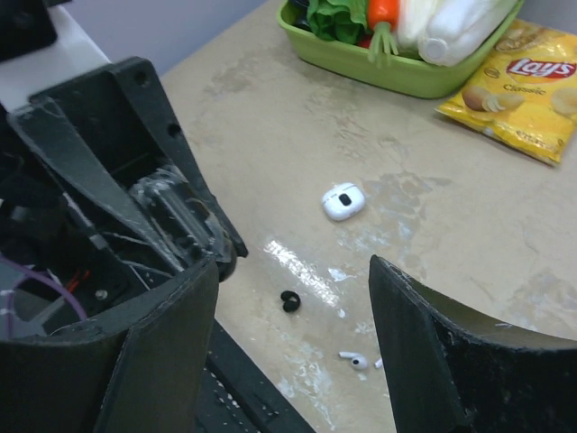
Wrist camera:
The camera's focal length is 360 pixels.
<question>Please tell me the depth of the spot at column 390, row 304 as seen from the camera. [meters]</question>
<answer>About 0.113 meters from the camera.</answer>
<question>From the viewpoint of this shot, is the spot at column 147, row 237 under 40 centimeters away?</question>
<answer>yes</answer>
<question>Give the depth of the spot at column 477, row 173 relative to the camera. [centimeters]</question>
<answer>I'd say 46.7 centimeters.</answer>
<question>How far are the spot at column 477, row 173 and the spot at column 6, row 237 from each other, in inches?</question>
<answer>Somewhere around 22.2 inches.</answer>
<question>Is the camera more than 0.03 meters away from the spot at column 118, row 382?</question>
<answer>yes</answer>
